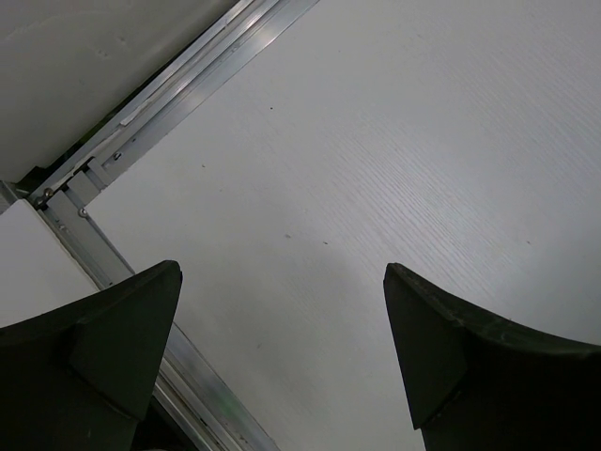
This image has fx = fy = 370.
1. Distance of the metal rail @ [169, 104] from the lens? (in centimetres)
37.9 cm
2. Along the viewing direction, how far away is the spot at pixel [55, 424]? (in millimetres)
76 mm
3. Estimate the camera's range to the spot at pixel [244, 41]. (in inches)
14.7 in
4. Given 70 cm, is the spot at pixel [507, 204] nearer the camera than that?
Yep
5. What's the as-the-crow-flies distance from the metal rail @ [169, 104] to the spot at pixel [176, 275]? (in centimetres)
28.4 cm
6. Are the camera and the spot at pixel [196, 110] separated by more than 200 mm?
Yep
